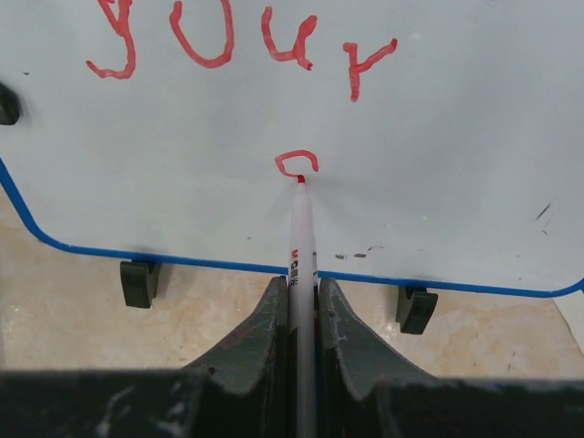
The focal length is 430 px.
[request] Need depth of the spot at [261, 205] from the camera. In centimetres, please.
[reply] Approx. 19.9 cm
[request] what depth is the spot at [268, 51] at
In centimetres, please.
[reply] Approx. 14.4 cm
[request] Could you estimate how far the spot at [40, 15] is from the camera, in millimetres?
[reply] Approx. 143 mm
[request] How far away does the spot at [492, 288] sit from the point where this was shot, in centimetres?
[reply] Approx. 23.2 cm
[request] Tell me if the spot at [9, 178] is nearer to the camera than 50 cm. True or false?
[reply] True
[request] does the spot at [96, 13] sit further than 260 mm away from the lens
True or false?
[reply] False
